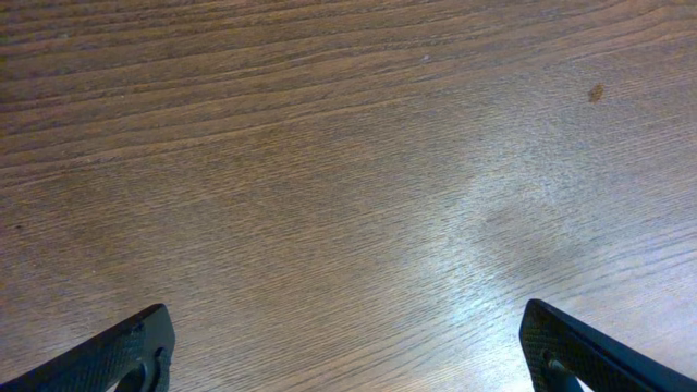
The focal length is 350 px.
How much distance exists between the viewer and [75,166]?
0.460 feet

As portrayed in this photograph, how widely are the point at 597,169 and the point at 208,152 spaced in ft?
0.722

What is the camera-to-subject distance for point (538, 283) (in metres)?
0.231

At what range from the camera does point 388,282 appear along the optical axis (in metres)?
0.199

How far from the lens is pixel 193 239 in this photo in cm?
16.2

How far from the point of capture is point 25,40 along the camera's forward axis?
0.407 ft

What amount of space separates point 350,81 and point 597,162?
16.2cm

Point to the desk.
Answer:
(327, 163)

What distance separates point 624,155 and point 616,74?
0.051 m

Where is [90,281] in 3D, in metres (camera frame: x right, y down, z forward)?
(-0.115, 0.038, 0.156)

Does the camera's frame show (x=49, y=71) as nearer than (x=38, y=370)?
No

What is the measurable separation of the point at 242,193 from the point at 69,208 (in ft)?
0.228

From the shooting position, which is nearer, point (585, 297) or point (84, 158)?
point (84, 158)

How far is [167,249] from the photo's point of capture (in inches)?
6.32

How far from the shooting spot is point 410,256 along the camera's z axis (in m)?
0.197

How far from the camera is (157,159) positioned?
0.147 metres

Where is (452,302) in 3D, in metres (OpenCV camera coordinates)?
(0.063, 0.065, 0.216)

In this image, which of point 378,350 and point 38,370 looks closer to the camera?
point 38,370
